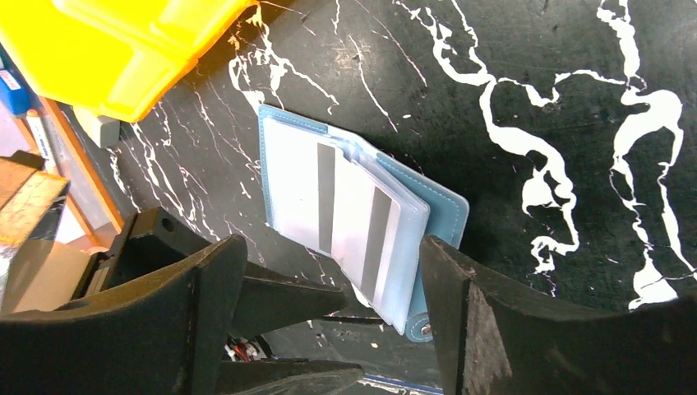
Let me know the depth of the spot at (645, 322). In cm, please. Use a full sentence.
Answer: From where the picture was taken, the spot at (645, 322) is about 4.1 cm away.
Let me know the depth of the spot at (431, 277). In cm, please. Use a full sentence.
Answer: From where the picture was taken, the spot at (431, 277) is about 13.0 cm away.
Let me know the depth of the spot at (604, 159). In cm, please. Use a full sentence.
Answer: From where the picture was taken, the spot at (604, 159) is about 14.1 cm away.
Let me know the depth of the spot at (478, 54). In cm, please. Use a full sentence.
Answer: From where the picture was taken, the spot at (478, 54) is about 15.0 cm away.
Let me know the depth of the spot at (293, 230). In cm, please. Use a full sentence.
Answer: From where the picture was taken, the spot at (293, 230) is about 26.8 cm away.
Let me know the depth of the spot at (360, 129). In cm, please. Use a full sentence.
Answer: From where the picture was taken, the spot at (360, 129) is about 20.4 cm away.
